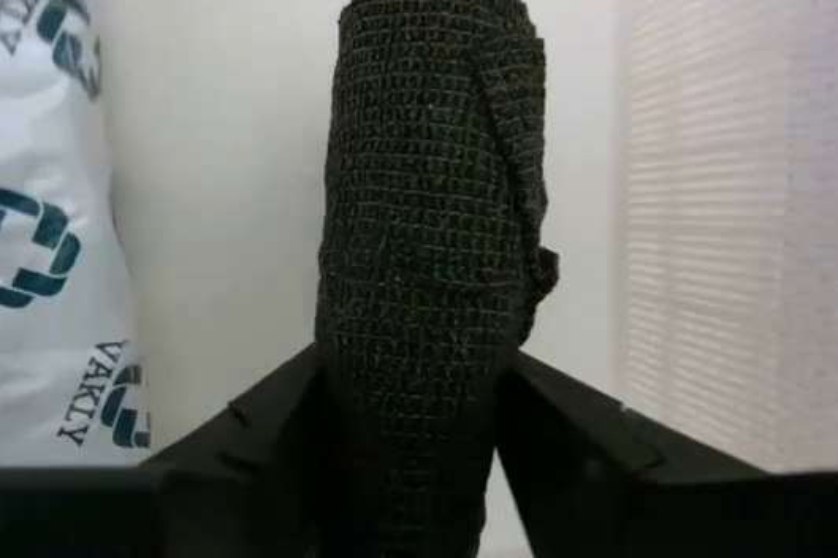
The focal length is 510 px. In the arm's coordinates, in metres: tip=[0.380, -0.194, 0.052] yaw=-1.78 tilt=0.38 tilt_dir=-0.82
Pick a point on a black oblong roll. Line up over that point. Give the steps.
Black oblong roll: at (436, 267)
Spot straight below the gripper: (406, 361)
Offset right in the picture ≈ -0.005 m (as if seen from straight overhead; perspective puts the point's pixel right of the landing spot)
Offset up in the picture ≈ 0.022 m
Picture right, in the arm's axes = (cos(yaw), sin(yaw)) = (cos(-1.78), sin(-1.78)) = (-0.208, -0.978)
Picture up, in the arm's axes = (-sin(yaw), cos(yaw)) = (0.978, -0.208)
Move = offset right × picture right + offset up × picture up = -0.005 × (-0.208, -0.978) + 0.022 × (0.978, -0.208) = (0.023, 0.000) m
Goal = tip + move = (0.380, -0.194) + (0.023, 0.000) = (0.403, -0.194) m
Length of the move = √(0.023² + 0.000²) = 0.023 m
Lined up already (within 0.02 m)? 0.023 ≥ 0.02, so no
